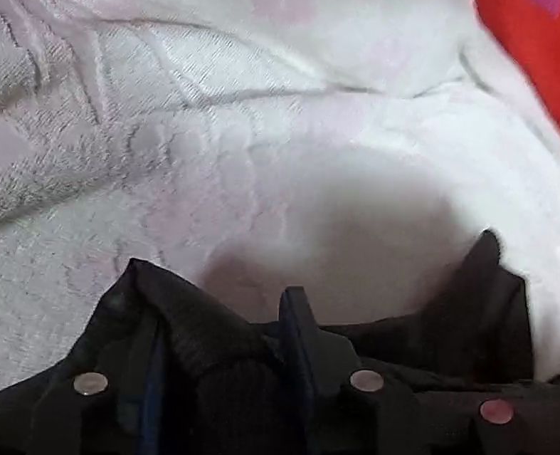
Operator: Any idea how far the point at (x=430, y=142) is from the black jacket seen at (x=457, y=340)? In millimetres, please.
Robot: approx. 141 millimetres
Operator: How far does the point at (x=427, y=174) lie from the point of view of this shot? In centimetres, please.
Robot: approx. 29.0 centimetres
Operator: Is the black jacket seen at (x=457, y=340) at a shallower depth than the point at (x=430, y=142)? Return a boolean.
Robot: true
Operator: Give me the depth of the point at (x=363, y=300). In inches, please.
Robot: approx. 9.2 inches
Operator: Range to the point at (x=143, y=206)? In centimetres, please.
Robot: approx. 17.1 centimetres
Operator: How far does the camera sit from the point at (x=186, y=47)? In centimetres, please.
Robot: approx. 19.9 centimetres
